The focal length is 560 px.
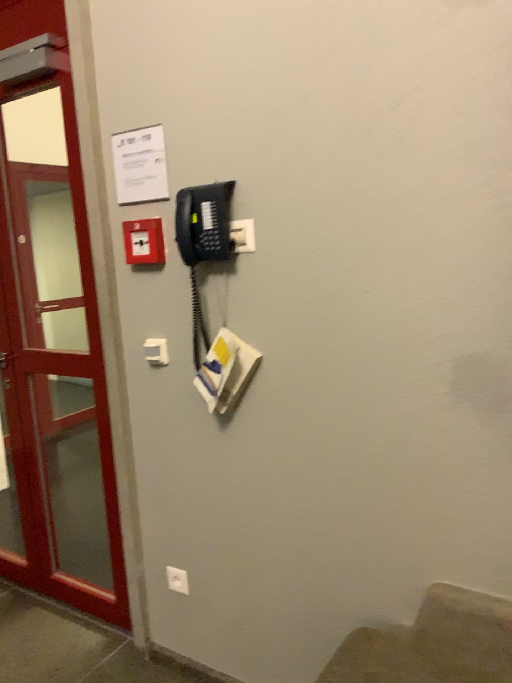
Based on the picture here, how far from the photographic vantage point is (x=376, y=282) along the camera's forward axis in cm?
138

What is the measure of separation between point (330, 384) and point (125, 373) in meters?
0.76

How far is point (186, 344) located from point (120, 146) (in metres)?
0.65

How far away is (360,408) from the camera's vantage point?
146cm

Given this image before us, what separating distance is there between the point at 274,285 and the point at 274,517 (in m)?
0.68

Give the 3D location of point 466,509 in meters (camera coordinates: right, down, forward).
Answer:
(0.50, 0.42, 1.34)

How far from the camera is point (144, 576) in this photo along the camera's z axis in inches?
79.8

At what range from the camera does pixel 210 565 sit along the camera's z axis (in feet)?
6.04

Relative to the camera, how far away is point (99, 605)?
227 cm

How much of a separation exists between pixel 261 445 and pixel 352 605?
502mm

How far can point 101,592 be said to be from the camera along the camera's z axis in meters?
2.30

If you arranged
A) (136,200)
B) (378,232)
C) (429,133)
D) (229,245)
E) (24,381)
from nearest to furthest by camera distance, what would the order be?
(429,133) → (378,232) → (229,245) → (136,200) → (24,381)

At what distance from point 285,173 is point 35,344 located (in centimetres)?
139

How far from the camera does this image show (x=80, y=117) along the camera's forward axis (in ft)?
6.07

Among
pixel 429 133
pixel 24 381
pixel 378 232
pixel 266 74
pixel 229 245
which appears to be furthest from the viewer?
pixel 24 381

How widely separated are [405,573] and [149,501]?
2.95 feet

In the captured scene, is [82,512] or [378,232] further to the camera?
[82,512]

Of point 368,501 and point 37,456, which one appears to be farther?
point 37,456

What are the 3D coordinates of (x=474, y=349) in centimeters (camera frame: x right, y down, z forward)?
(50, 4, 128)

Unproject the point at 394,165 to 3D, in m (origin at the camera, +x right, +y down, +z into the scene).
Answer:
(0.32, -0.39, 1.31)

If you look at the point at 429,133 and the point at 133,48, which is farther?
the point at 133,48

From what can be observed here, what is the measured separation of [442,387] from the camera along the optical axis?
1.33m

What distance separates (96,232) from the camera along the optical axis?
185cm
